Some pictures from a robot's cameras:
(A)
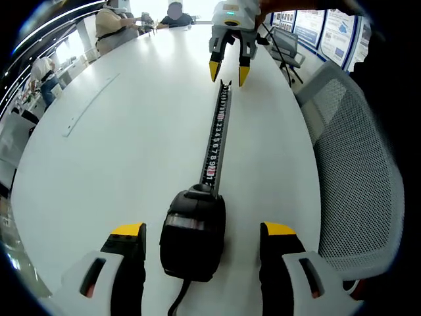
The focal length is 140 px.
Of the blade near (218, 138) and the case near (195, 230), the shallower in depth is the case.
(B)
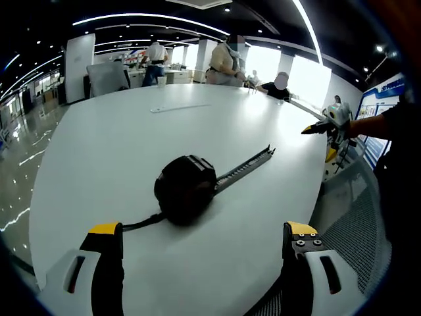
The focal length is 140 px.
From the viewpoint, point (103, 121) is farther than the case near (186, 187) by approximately 24.6 cm.
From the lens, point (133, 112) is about 48.2 cm away.
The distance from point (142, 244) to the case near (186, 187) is 10.6 cm.
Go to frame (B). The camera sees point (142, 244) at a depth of 15.3 cm.
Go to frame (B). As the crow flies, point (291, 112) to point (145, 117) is 119.8 cm.
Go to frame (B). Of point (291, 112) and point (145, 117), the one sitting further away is point (291, 112).
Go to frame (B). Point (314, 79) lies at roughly 276.0 cm from the camera.
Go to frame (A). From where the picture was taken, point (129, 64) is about 40.8 cm away.
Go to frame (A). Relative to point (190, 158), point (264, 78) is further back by 13.1 cm.
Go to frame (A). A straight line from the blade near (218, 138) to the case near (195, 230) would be 15.4 cm long.
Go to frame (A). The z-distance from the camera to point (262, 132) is 23.1 cm.
